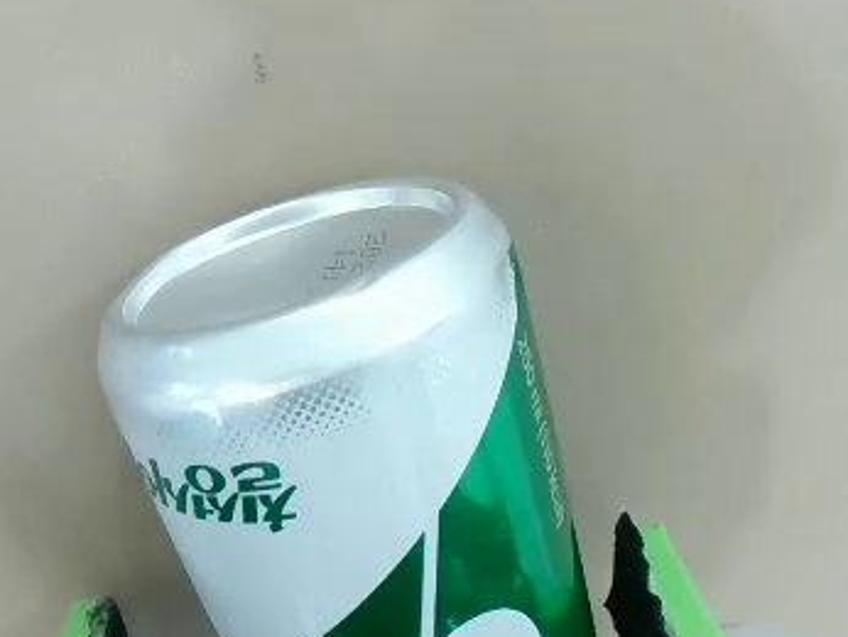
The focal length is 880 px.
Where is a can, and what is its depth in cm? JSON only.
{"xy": [322, 368], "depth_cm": 9.3}
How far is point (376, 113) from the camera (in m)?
0.129
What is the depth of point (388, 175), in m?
0.133
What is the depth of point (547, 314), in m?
0.144
